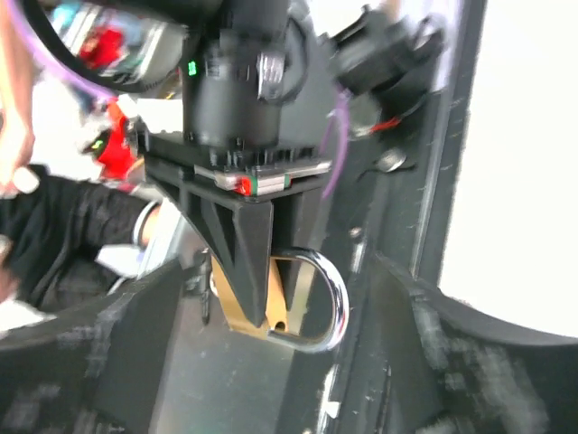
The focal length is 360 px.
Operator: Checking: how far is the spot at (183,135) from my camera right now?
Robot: 0.199 meters.
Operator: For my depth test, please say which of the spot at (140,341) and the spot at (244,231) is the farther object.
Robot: The spot at (244,231).
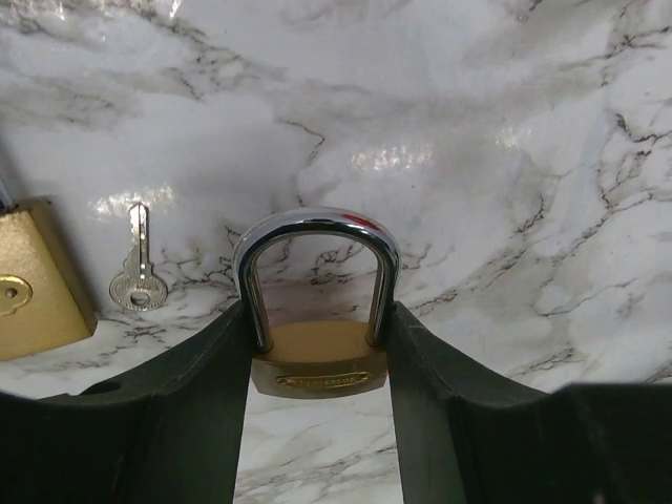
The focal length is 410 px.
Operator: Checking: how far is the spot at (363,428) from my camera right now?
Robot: 0.224 meters.
